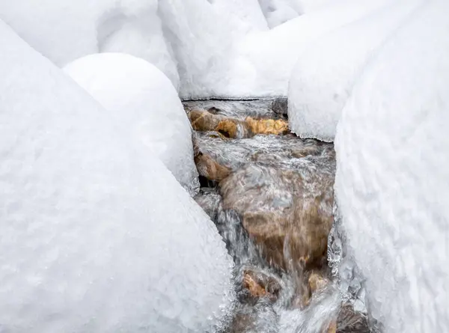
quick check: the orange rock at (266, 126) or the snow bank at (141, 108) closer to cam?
The snow bank
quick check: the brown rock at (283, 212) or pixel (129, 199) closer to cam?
Pixel (129, 199)
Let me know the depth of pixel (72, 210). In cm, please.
155.7 cm
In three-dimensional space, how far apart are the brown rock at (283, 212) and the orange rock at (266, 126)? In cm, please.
147.2 cm
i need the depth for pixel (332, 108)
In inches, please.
115.0 in
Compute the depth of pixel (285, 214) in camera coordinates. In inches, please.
87.3 in
